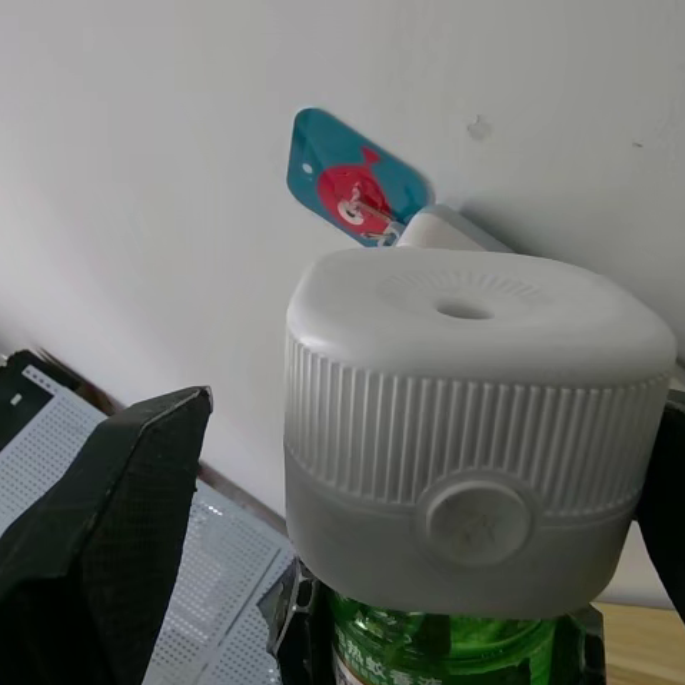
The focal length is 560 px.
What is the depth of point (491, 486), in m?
0.069
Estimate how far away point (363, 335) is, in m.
0.069
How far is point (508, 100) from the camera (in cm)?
16.9
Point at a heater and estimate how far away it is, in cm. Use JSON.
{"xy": [472, 428], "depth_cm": 6.7}
